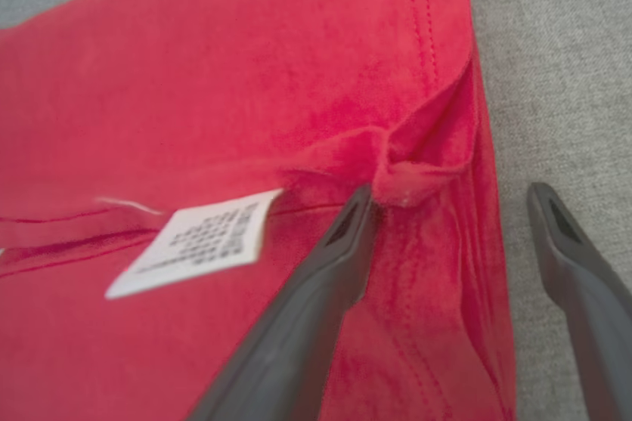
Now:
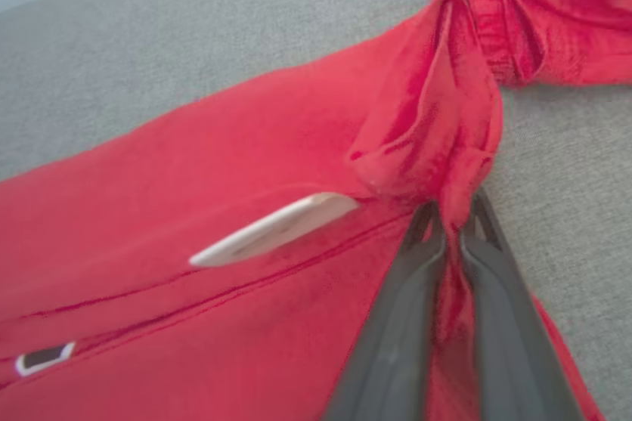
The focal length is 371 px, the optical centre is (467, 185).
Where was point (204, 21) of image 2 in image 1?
out of view
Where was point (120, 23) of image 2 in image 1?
out of view
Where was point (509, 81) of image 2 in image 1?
out of view
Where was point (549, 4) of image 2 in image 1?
out of view
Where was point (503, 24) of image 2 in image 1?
out of view
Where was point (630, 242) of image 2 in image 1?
out of view
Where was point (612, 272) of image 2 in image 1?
out of view
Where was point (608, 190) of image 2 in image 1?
out of view
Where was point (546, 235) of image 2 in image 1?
out of view
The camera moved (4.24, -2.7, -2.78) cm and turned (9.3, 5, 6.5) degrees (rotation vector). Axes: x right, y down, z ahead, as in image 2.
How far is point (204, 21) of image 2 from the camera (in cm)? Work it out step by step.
Same point in image 1: out of view, so can't triangulate
Estimated depth ≈ 20.8 cm
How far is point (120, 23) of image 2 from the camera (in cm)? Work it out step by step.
Same point in image 1: out of view, so can't triangulate
Estimated depth ≈ 21.7 cm
